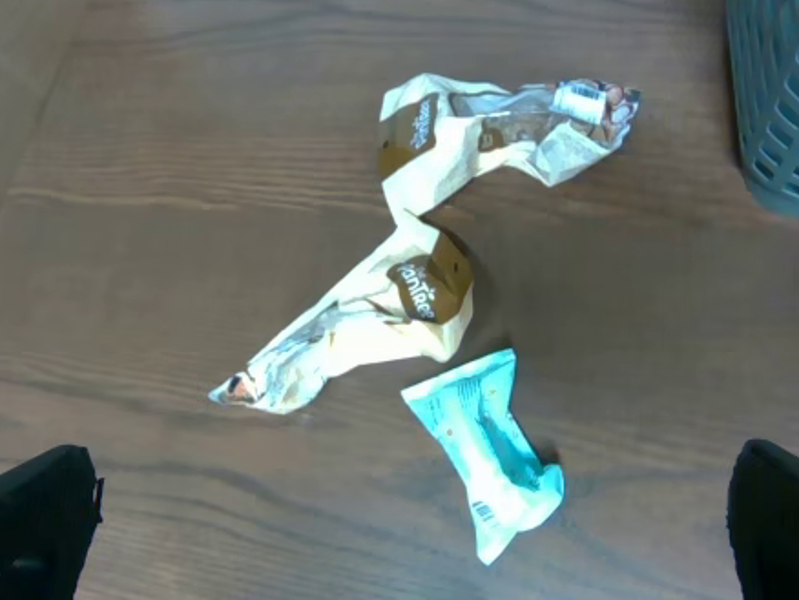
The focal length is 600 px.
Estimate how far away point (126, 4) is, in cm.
72.1
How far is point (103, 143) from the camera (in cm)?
63.9
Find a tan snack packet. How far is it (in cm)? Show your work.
Pixel: (394, 314)
Endpoints: (290, 411), (461, 253)
Span in the image = √((461 − 290)² + (411 − 253)²) = 233 px
True span ≈ 17.6 cm
Distance = focal length × true span / span in the image = 600 × 17.6 / 233 = 45.3 cm
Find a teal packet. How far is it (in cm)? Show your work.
Pixel: (458, 402)
Endpoints: (455, 369), (530, 528)
Span in the image = √((530 − 455)² + (528 − 369)²) = 176 px
True span ≈ 11.3 cm
Distance = focal length × true span / span in the image = 600 × 11.3 / 176 = 38.5 cm
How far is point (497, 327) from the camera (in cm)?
45.7
